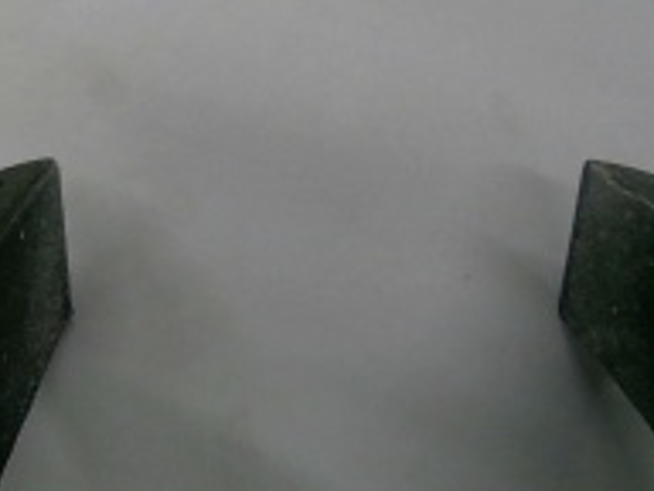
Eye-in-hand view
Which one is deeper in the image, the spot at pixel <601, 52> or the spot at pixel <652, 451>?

The spot at pixel <601, 52>

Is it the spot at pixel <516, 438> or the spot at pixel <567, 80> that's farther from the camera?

The spot at pixel <567, 80>

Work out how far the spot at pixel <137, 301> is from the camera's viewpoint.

10.4 cm

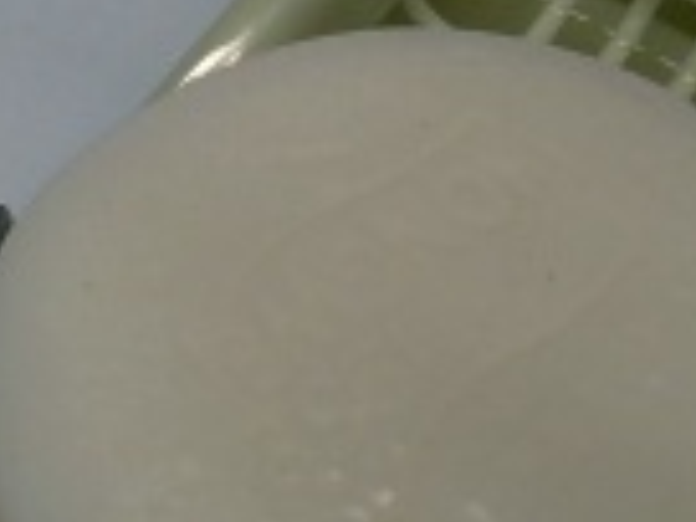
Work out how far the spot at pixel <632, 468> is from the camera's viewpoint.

6.7 cm

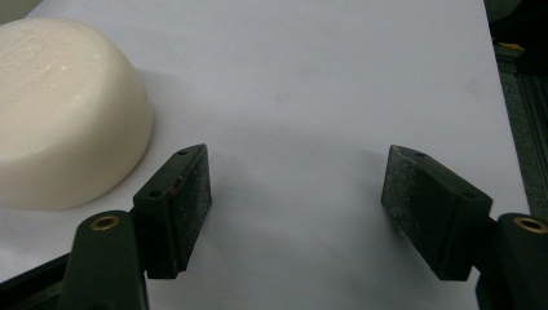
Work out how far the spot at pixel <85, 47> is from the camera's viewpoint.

9.2 cm

